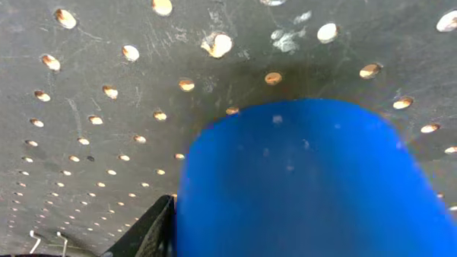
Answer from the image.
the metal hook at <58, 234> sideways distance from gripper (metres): 0.141 to the left
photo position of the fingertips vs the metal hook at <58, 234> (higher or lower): higher
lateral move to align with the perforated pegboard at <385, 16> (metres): 0.039 to the right
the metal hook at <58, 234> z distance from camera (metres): 0.224
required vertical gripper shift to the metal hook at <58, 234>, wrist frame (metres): 0.122 down
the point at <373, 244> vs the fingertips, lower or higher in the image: lower
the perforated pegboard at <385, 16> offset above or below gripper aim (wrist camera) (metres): 0.069 up
